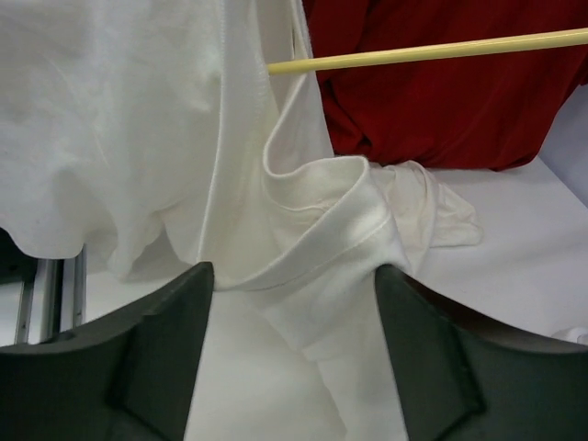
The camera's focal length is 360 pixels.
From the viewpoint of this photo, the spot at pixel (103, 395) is 3 inches away.
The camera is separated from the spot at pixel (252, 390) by 12 inches.
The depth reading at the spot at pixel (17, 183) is 9 inches.
